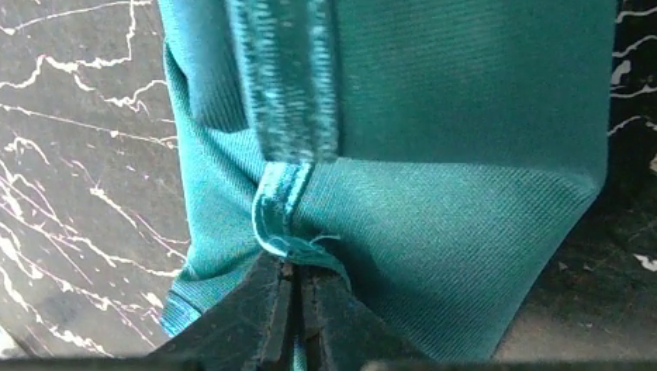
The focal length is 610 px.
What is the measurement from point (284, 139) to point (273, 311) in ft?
0.09

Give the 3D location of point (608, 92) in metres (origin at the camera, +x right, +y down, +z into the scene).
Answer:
(0.042, -0.014, 0.091)

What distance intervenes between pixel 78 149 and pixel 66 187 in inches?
1.10

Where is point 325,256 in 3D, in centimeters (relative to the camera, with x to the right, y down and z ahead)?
(-0.1, 1.4, 11.8)

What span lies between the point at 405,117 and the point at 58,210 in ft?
0.68

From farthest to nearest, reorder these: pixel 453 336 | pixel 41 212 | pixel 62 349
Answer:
pixel 62 349, pixel 41 212, pixel 453 336

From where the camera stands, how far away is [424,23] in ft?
0.29

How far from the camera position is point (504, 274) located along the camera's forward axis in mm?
109

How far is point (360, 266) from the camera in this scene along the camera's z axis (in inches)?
4.60

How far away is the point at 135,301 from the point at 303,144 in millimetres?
171

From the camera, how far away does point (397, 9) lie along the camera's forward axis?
0.285 ft

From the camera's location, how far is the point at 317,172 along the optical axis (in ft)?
0.37

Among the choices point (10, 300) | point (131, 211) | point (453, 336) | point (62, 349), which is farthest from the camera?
point (10, 300)

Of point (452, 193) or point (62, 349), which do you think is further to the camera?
point (62, 349)

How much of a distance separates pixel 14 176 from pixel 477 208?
239mm

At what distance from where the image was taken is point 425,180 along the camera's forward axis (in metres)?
0.11

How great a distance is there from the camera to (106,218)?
0.23 metres

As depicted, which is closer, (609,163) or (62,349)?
(609,163)

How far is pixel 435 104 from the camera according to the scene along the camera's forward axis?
9.4 cm

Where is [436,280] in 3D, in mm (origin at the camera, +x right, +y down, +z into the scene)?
(20, 17, 113)

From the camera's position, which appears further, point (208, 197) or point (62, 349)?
point (62, 349)

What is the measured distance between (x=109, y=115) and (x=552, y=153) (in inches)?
5.72

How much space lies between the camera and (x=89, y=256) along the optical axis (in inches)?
10.05
